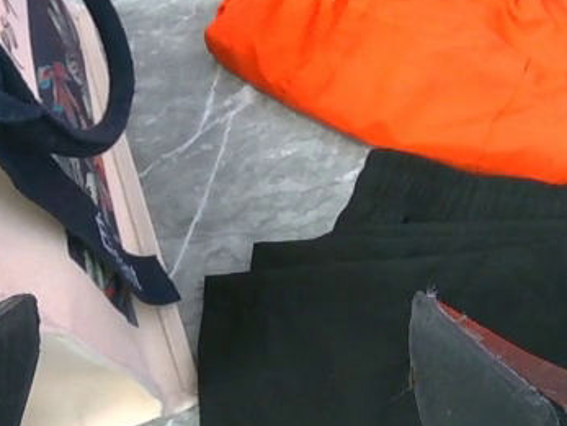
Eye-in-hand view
Q1. Now find how far the spot at [67, 232] is from the black folded cloth located at [329, 400]. Give it in cm. Tell me briefly.
A1. They're about 19.0 cm apart.

Q2. Depth difference? the spot at [513, 332] vs. the spot at [56, 317]. Give it in cm. Tell me briefly.
A2. About 16.0 cm.

Q3. What is the distance between the camera and the black folded cloth located at [329, 400]? Give it in cm. Tell me briefly.
A3. Its depth is about 36.8 cm.

Q4. How much is the distance from the spot at [513, 332] to the spot at [389, 389]? Give it in cm. Tell me briefly.
A4. approx 7.7 cm

Q5. How much more distant than the spot at [67, 232] is the spot at [544, 142]? Give it in cm. Tell me briefly.
A5. The spot at [544, 142] is farther by 16.3 cm.

Q6. Distance from the spot at [544, 142] to the spot at [530, 191]? Give it in cm. Tell me briefly.
A6. Roughly 3.4 cm.

Q7. the depth at the spot at [389, 389]? Give it in cm. Tell me briefly.
A7. Close to 36.7 cm.

